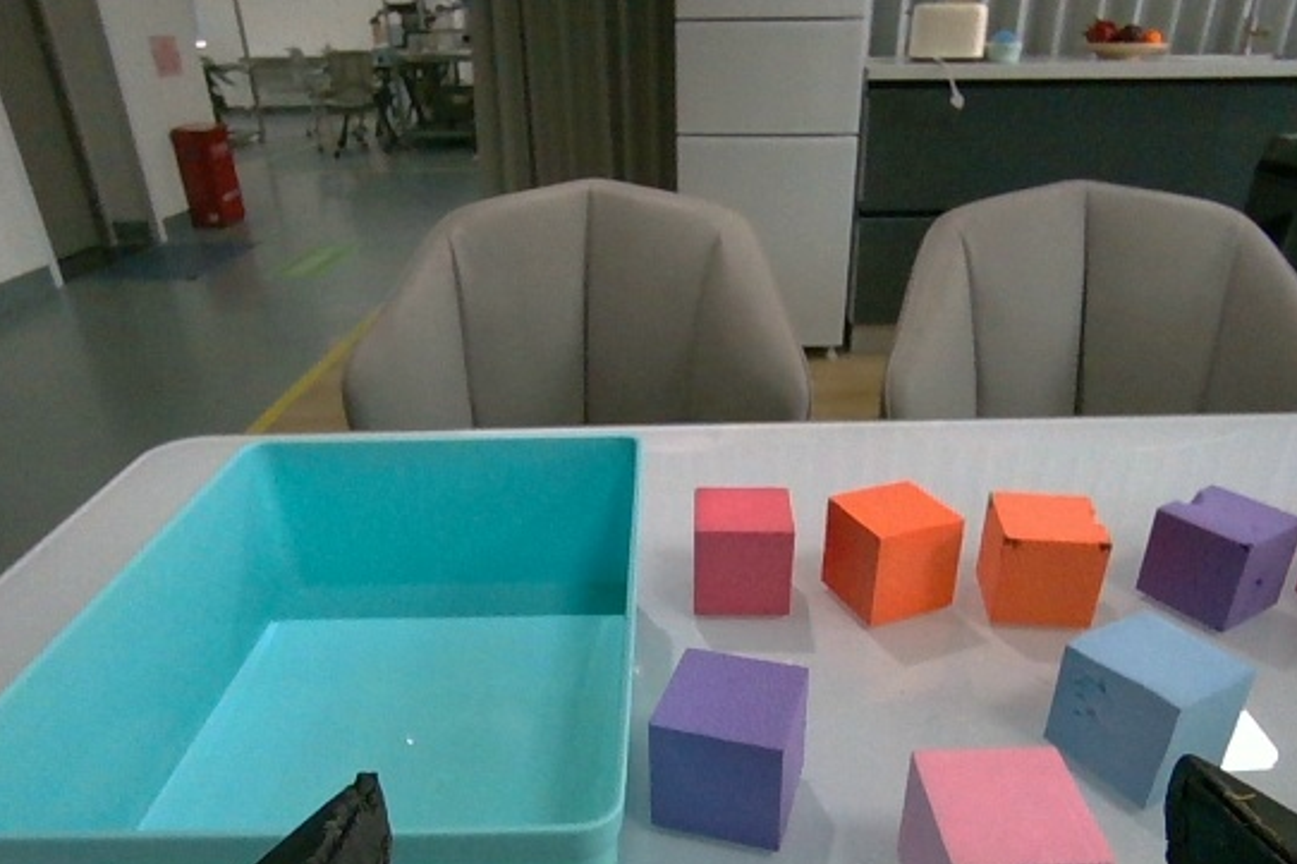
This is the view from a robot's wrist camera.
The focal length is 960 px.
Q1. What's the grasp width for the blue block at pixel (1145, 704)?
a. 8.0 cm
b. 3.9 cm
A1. a

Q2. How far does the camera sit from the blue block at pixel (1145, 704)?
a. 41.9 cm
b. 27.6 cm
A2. a

